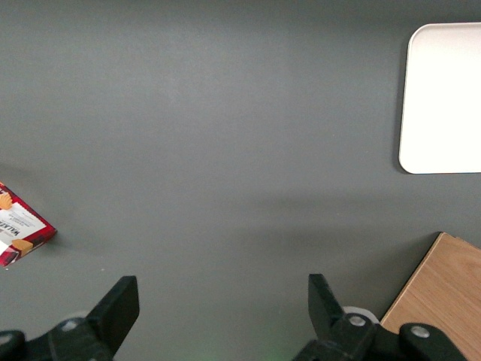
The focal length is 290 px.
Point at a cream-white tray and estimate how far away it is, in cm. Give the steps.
Position in the image: (443, 98)
Edges: (439, 23), (439, 173)
Size in the image = 173 - 23 = 150 px
True size ≈ 26.9 cm
Distance = focal length * true size / size in the image = 290 * 26.9 / 150 = 52.0 cm
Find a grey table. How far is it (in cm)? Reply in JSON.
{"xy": [225, 136], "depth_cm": 55.8}
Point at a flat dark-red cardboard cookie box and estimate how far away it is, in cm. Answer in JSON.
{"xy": [19, 232], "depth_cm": 53.6}
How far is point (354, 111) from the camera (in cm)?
54.6
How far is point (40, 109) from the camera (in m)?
0.55
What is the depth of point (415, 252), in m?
0.61
